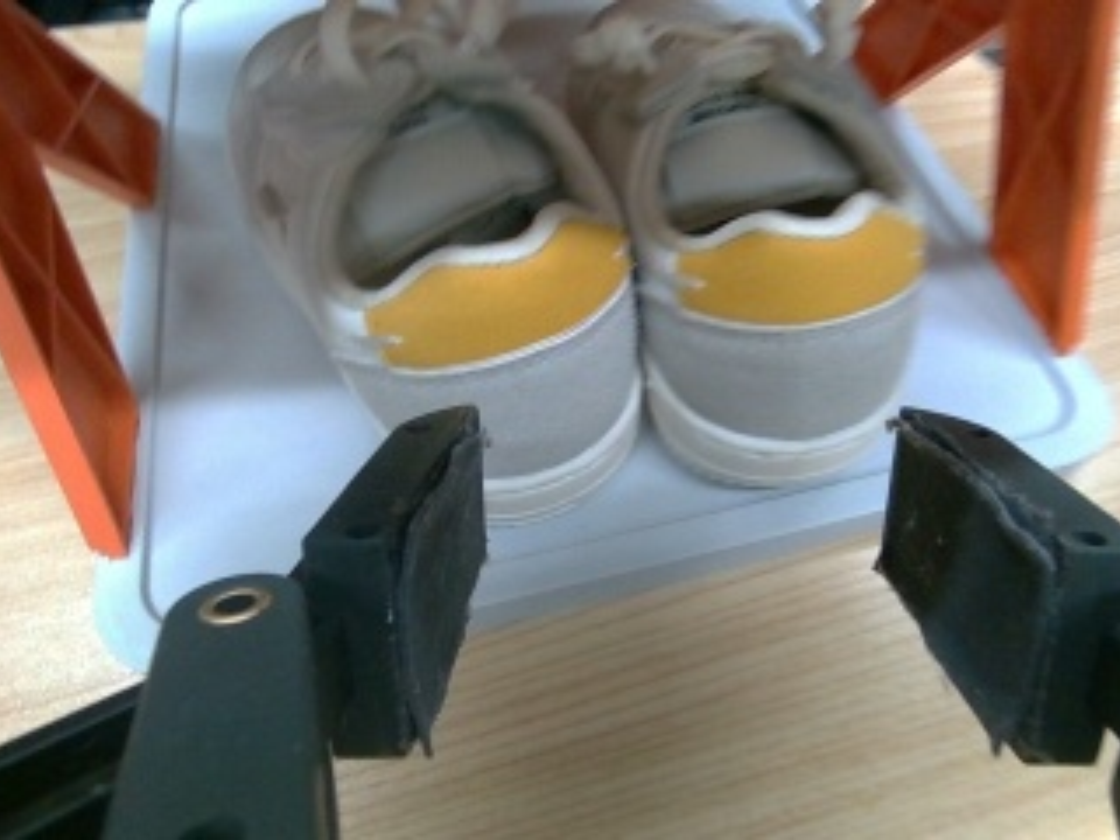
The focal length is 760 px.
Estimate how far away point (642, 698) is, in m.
0.162
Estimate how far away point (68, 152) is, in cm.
17.4
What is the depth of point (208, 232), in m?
0.216
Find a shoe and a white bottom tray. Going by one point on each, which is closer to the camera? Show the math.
Shoe: pixel (428, 201), depth ≈ 14.1 cm
White bottom tray: pixel (260, 439), depth ≈ 18.2 cm
Comparison: 14.1 < 18.2
Answer: shoe
